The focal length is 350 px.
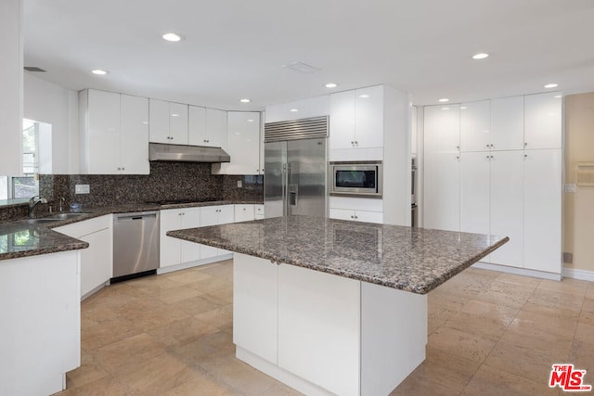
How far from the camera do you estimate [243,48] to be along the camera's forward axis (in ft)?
9.32

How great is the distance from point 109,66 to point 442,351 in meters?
3.74

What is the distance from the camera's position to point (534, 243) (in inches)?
176

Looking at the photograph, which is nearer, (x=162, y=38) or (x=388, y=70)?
(x=162, y=38)

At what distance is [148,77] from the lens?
11.9 feet

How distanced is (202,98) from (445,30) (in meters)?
3.18

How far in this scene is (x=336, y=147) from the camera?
14.3 feet

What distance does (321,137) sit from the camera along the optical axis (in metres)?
4.50

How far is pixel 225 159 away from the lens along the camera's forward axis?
210 inches

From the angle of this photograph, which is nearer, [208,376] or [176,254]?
[208,376]

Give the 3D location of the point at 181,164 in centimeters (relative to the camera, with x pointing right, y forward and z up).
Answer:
(-178, 541, 51)

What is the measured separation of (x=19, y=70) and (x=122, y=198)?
2960mm

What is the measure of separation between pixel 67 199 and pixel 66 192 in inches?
3.6

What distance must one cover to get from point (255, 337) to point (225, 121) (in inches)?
154

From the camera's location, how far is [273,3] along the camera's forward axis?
212 centimetres

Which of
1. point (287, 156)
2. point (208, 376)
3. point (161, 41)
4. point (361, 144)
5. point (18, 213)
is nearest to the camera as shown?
point (208, 376)

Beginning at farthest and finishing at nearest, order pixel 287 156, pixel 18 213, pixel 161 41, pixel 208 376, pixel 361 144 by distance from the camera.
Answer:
1. pixel 287 156
2. pixel 361 144
3. pixel 18 213
4. pixel 161 41
5. pixel 208 376

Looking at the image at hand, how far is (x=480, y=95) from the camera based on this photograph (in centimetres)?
454

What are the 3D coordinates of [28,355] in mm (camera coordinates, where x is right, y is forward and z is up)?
(-1486, 1942, -873)

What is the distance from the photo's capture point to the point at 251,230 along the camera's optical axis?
7.73 ft

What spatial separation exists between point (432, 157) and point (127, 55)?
4.18 metres

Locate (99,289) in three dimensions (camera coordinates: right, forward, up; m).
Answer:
(-2.19, 3.90, -1.02)

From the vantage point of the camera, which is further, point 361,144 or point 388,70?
point 361,144
